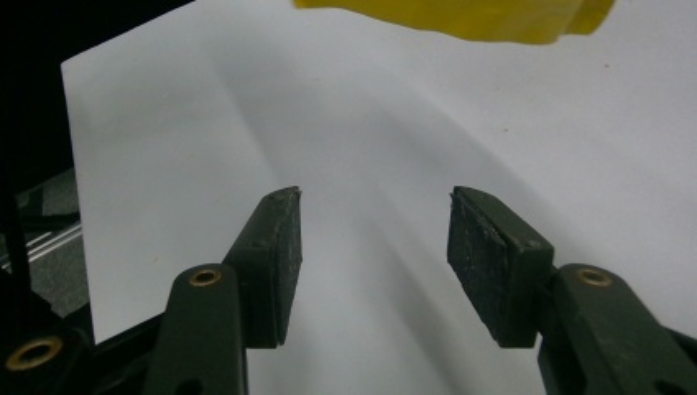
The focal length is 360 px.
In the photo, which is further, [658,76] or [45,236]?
[45,236]

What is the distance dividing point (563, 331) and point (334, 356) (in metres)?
0.09

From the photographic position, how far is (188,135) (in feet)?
0.73

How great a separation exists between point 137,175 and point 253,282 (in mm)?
176

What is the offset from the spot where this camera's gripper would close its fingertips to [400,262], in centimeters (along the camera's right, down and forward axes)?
(1.3, 2.1, 3.7)

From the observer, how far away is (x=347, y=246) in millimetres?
159

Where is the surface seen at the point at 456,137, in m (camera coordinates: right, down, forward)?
(0.055, -0.030, 0.182)

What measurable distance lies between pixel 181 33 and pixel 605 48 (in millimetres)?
304

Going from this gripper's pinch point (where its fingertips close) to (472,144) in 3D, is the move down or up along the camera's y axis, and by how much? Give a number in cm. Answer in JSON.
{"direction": "up", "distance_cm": 3.3}

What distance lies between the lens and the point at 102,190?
0.21m

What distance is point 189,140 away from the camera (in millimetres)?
220

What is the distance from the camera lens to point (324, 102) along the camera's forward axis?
0.709 feet

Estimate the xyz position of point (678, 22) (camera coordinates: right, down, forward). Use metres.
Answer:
(0.185, -0.098, 0.200)

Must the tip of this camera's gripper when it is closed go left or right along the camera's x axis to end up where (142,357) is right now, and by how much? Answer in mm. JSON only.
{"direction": "left", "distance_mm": 45}

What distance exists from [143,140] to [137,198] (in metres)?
0.05

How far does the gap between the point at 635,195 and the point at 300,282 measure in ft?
0.47

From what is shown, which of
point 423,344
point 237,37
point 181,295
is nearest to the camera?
point 181,295

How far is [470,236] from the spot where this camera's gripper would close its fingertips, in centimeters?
3.1

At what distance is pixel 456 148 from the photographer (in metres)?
0.18

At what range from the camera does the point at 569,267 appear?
69 mm

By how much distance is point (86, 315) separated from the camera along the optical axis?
0.21m

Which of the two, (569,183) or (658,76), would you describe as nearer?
(569,183)

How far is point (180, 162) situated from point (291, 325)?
4.92 inches

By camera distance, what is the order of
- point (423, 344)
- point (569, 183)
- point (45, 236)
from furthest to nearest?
point (45, 236), point (569, 183), point (423, 344)

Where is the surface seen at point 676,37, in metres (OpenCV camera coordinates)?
(0.178, -0.087, 0.193)

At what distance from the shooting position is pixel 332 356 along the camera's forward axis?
0.13 meters
